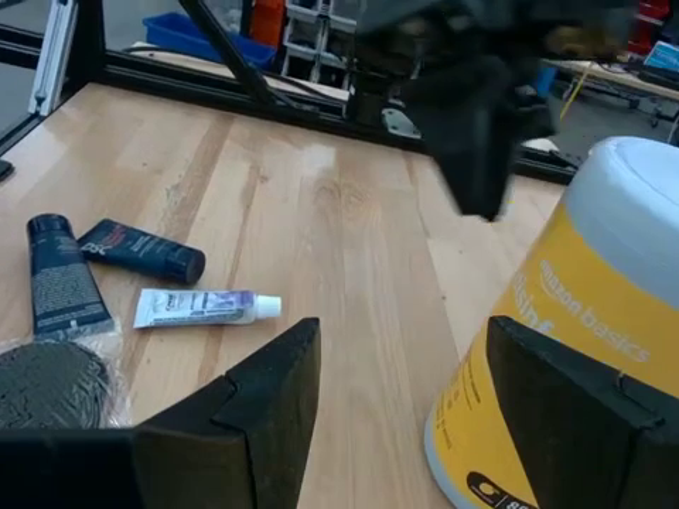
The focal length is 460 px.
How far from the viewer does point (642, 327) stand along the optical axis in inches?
6.47

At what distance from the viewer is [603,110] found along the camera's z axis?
415.9cm

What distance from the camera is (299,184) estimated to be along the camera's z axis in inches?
20.41

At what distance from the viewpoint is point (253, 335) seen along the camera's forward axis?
34.0 cm

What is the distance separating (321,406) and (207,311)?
10.5 centimetres

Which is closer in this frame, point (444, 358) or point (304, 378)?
point (304, 378)

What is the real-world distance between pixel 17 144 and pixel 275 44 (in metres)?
2.102

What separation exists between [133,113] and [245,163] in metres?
0.154

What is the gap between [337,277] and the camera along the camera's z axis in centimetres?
41.2

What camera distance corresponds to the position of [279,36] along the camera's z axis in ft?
7.447

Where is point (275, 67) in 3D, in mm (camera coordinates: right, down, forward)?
(-314, -920, 2261)

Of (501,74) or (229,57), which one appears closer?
(501,74)

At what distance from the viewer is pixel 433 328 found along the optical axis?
0.389 metres

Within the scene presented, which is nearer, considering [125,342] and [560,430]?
[560,430]

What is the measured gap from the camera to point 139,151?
0.495 m

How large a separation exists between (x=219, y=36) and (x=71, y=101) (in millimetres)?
188

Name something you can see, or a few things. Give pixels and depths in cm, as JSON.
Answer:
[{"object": "tubes", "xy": [60, 276], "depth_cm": 32.0}]

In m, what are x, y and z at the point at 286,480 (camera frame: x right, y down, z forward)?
(-0.009, 0.038, 0.077)
